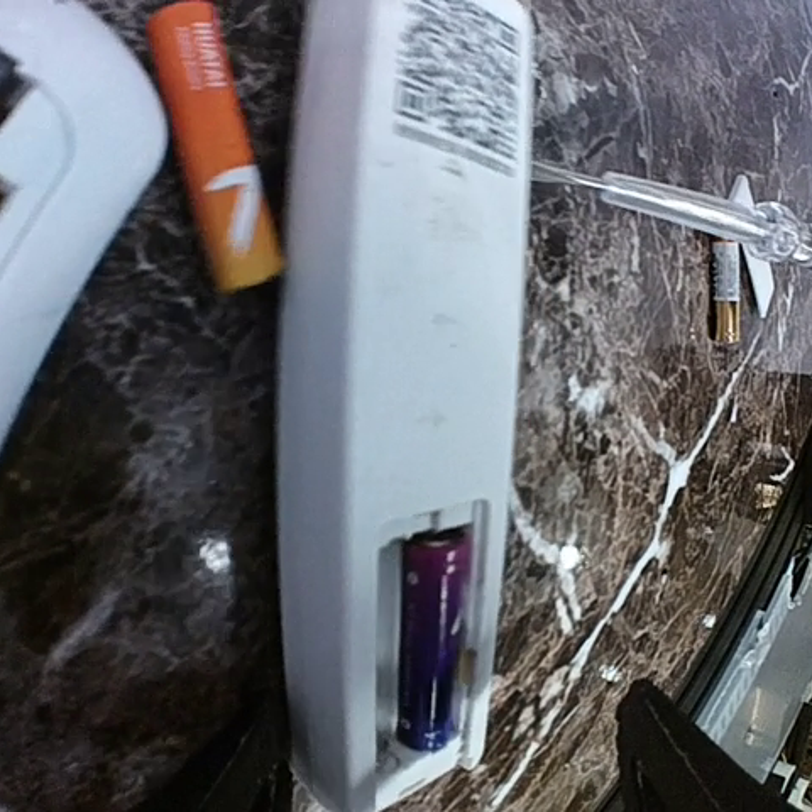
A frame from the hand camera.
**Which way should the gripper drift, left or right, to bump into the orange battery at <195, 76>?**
left

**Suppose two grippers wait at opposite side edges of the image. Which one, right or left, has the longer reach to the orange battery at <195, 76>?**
right

